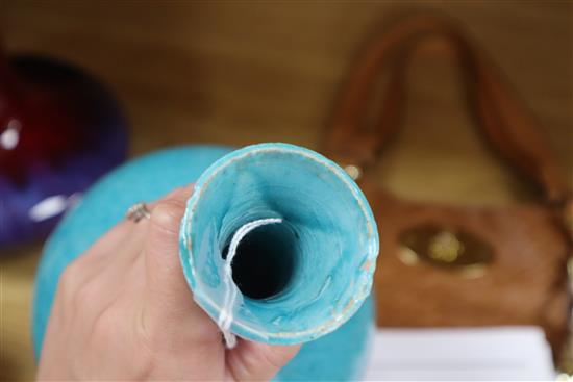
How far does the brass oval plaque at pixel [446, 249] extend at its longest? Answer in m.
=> 0.053m, roughly.
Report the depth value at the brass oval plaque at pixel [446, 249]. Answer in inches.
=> The brass oval plaque at pixel [446, 249] sits about 23.0in away.
